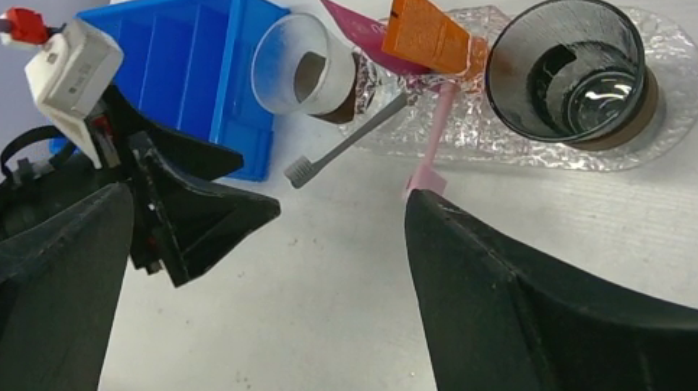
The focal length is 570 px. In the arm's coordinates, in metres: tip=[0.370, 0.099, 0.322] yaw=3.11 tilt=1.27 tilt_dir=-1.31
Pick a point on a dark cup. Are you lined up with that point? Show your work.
Dark cup: pixel (571, 81)
Spot straight below the gripper: (595, 258)
Offset right in the image ≈ 0.011 m (measured in the arm's xy plane; from this camera angle, the point appears left of the landing spot)
Offset up in the image ≈ 0.111 m
Image right, in the arm's axes = (cos(yaw), sin(yaw)) = (cos(3.11), sin(3.11)) = (-1.000, 0.032)
Image up, in the arm's axes = (-sin(yaw), cos(yaw)) = (-0.032, -1.000)
Move = offset right × image right + offset up × image up = 0.011 × (-1.000, 0.032) + 0.111 × (-0.032, -1.000) = (-0.015, -0.111) m
New position = tip + move = (0.370, 0.099) + (-0.015, -0.111) = (0.355, -0.012) m
Distance to move = √((-0.015)² + (-0.111)²) = 0.112 m
Lined up (within 0.02 m)? 0.112 ≥ 0.02, so no
